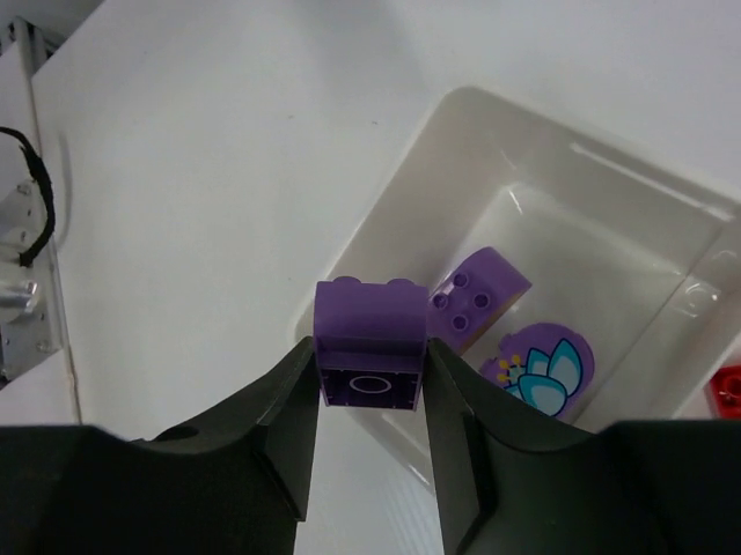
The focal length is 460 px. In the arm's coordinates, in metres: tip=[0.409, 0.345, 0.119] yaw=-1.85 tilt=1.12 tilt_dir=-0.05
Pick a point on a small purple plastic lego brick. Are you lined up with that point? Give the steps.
Small purple plastic lego brick: pixel (368, 324)
Where the gripper would land if it went straight down: (370, 349)
Gap right in the image ~ 0.012 m
Gap up in the image ~ 0.005 m
Image right, in the arm's axes = (cos(yaw), sin(yaw)) = (cos(-1.85), sin(-1.85)) = (-0.276, -0.961)
Image up, in the arm's axes = (-sin(yaw), cos(yaw)) = (0.961, -0.276)
Move = gap right * image right + gap up * image up = 0.012 * (-0.276, -0.961) + 0.005 * (0.961, -0.276) = (0.001, -0.013) m
Target = tip + move = (0.409, 0.345) + (0.001, -0.013) = (0.410, 0.332) m
Distance to move = sqrt(0.001**2 + (-0.013)**2) = 0.013 m
Lined up (within 0.02 m)? 0.013 < 0.02, so yes
